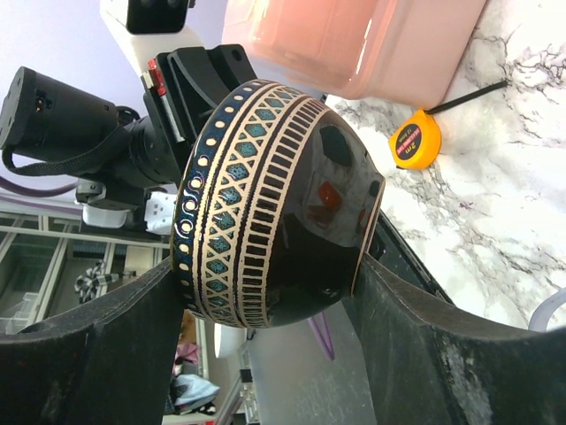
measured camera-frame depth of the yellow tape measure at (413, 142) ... 37 centimeters
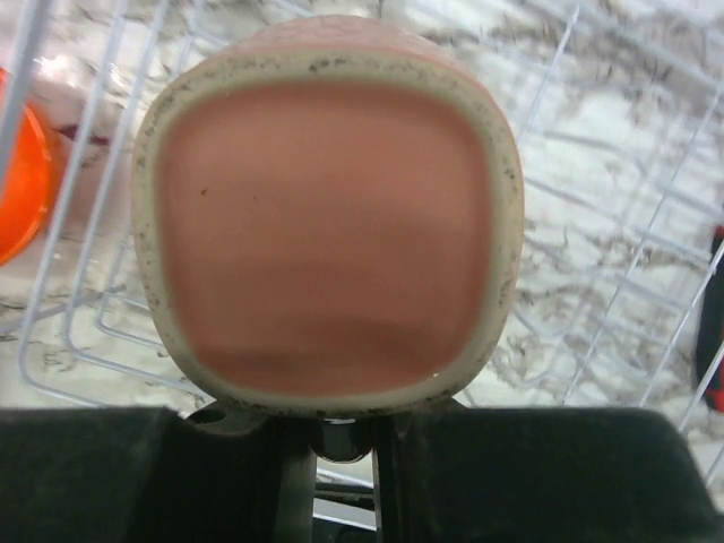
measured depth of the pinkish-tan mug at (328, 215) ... 6 centimeters
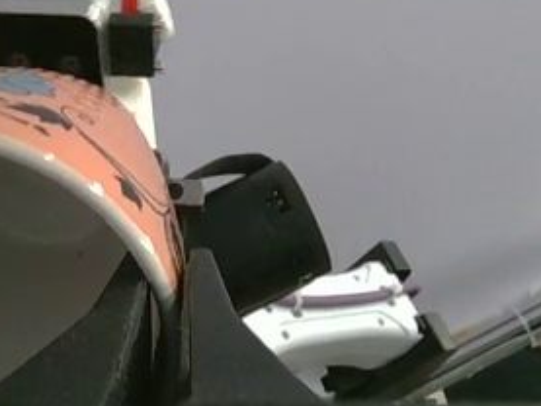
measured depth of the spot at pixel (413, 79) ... 79 centimeters
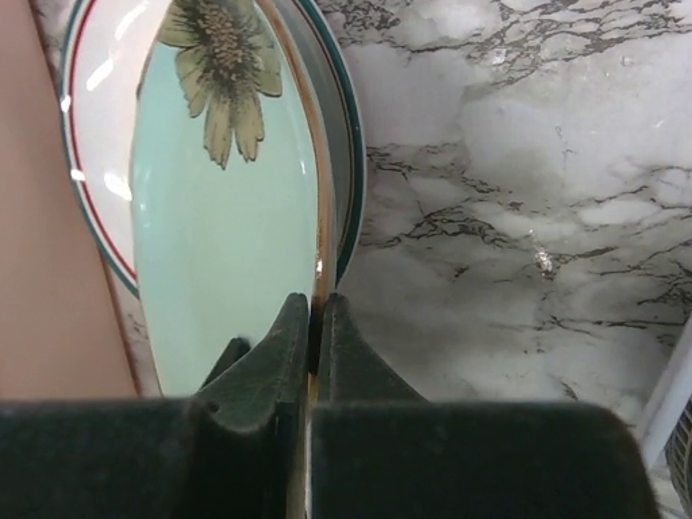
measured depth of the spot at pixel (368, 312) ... 25 centimeters
